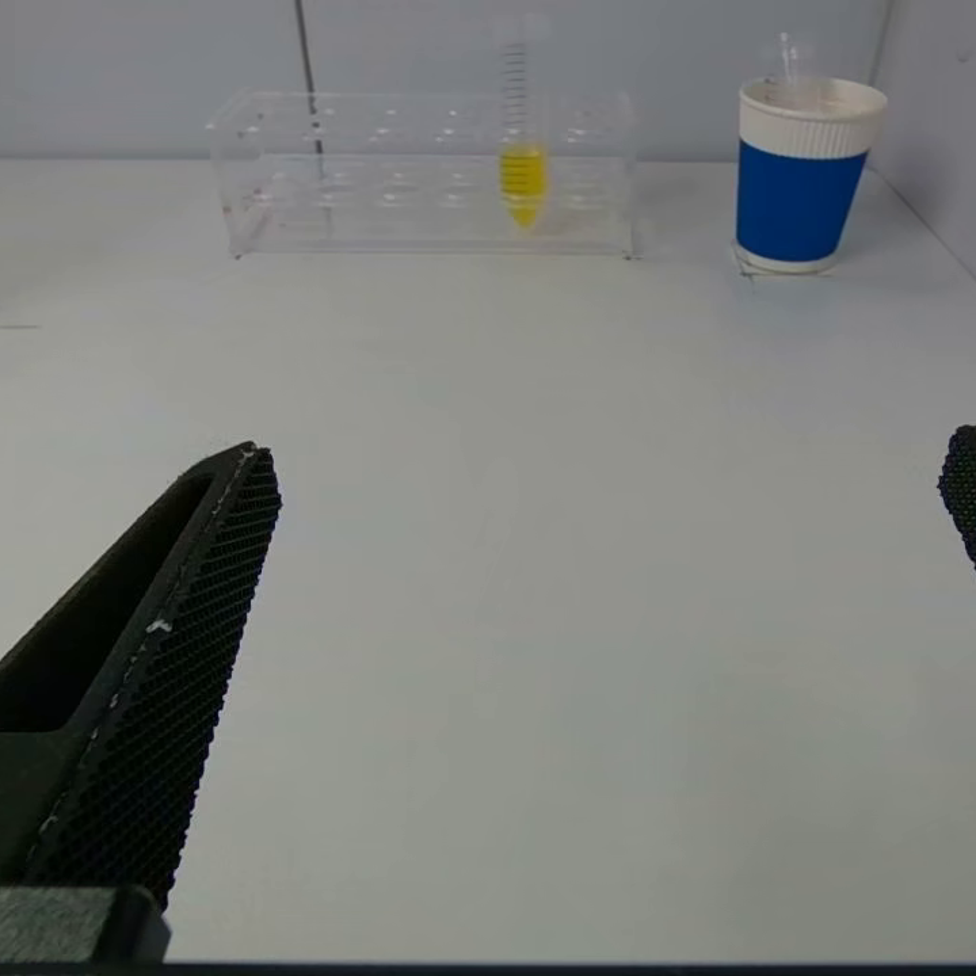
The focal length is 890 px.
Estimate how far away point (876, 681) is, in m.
0.272
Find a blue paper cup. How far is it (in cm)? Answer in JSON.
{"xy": [809, 119], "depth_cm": 44.1}
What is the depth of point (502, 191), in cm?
50.9
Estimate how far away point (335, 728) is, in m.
0.257
